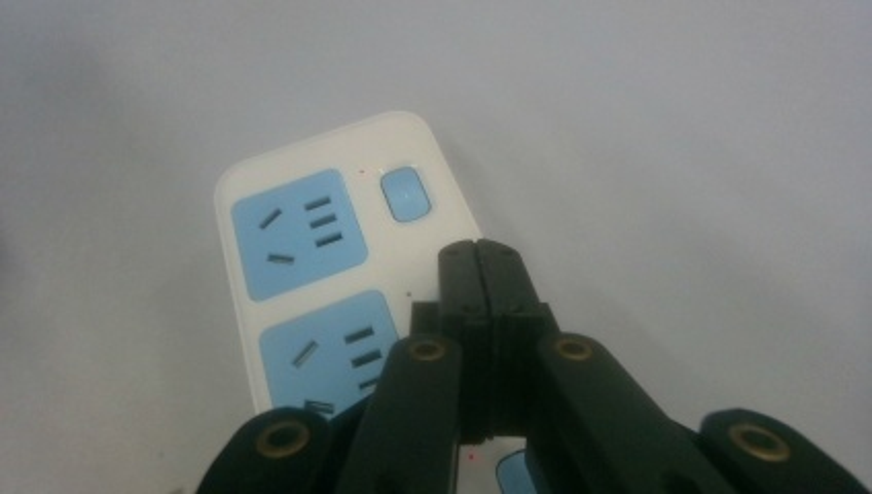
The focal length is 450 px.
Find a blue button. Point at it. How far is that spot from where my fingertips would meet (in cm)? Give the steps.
Where the fingertips would meet: at (470, 272), depth ≈ 11.2 cm
Blue button: at (404, 194), depth ≈ 13.3 cm
Forward = object depth - fingertip depth = 13.3 - 11.2 = 2.1 cm
Right of the fingertips ≈ -1.8 cm
Down from the fingertips ≈ -2.2 cm
Straight-line distance = √(forward² + right² + down²) = √(2.1² + (-1.8)² + (-2.2)²) = 3.5 cm
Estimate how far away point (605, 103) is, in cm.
17.9
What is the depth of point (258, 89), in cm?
18.9
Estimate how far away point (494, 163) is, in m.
0.170
